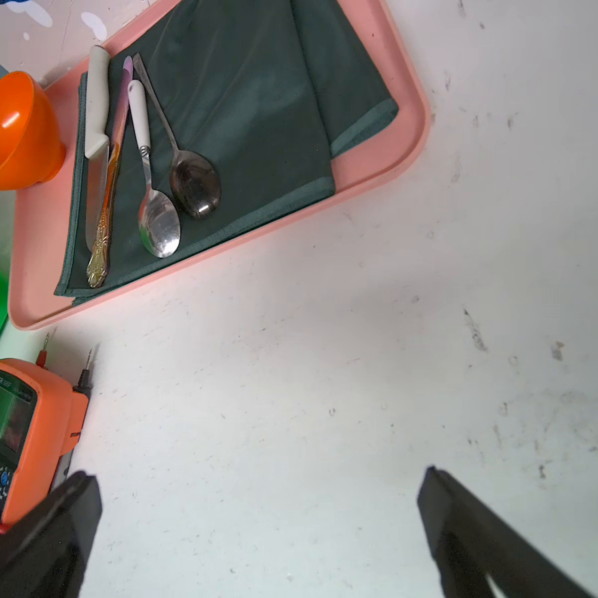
fingers to the orange multimeter seen at <30, 407> how far
[a] 21.3 cm [b] 42.3 cm [c] 10.7 cm

a

Approach-axis distance from fingertips to the orange bowl seen at <7, 125>, please.
[a] 12.8 cm [b] 20.2 cm [c] 31.9 cm

c

L/R offset to the pink tray seen at <366, 167> from the tips?
[a] right 6.8 cm [b] left 6.8 cm

a

Operator question: is the orange bowl seen at <7, 125> on the right of the gripper?
[a] Yes [b] No

b

I want to know how far the pink tray seen at <366, 167> is from the camera.
[a] 35.1 cm [b] 57.7 cm [c] 21.3 cm

c

